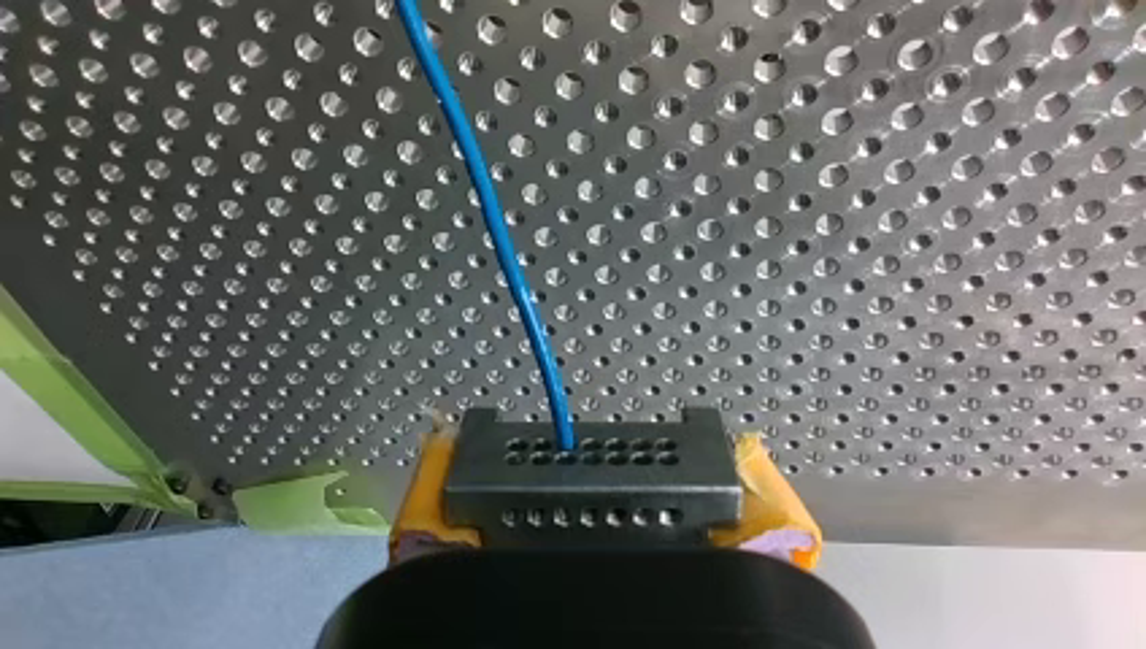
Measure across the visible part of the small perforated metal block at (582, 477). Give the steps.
Actual size ≈ 4.0 cm
Edge pixels: (450, 477), (736, 477)
Apparent size = 736 − 450 = 286 px
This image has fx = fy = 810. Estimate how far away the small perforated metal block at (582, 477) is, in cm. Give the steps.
Depth = focal length × actual size / apparent size = 810 × 4.0 / 286 = 11.3 cm
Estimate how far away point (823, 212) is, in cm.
27.6
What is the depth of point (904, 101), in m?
0.242
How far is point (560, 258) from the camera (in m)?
0.308
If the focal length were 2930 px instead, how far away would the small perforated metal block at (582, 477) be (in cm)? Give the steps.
Depth = focal length × actual size / apparent size = 2930 × 4.0 / 286 = 41.0 cm
